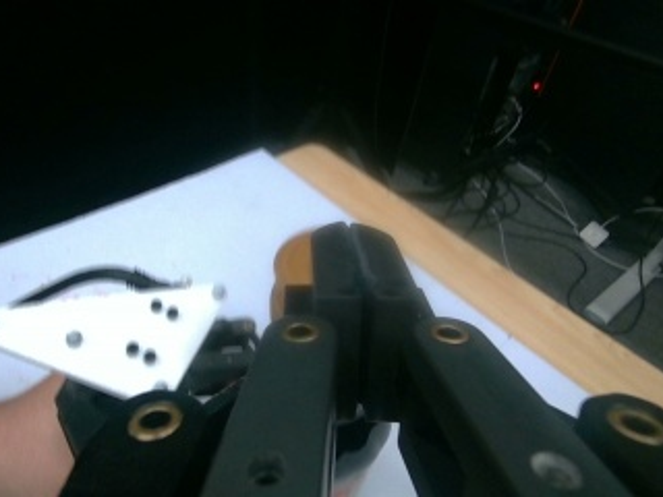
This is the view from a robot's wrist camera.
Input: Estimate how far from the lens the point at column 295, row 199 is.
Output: The point at column 295, row 199 has a depth from the camera of 55.2 centimeters.
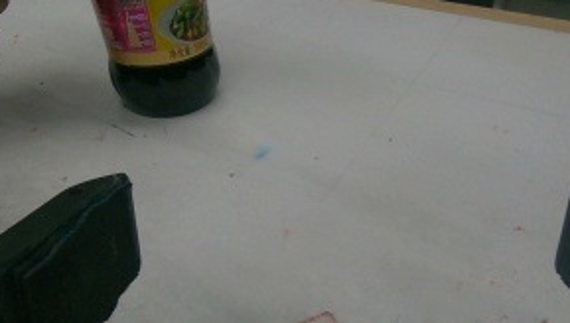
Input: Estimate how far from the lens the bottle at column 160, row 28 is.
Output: The bottle at column 160, row 28 has a depth from the camera of 23.3 centimeters.
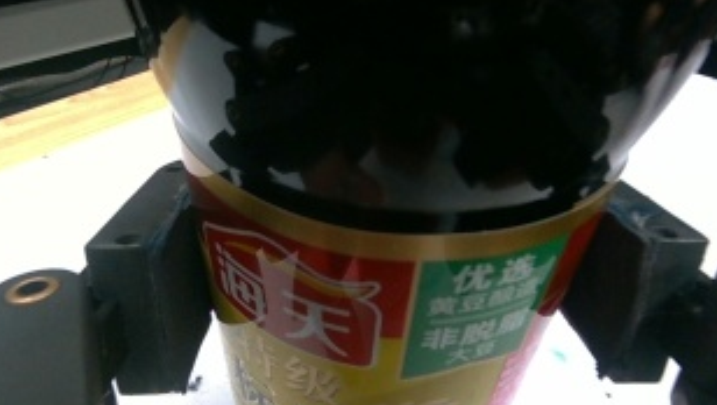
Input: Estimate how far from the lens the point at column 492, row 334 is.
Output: The point at column 492, row 334 has a depth from the camera of 7.4 centimeters.
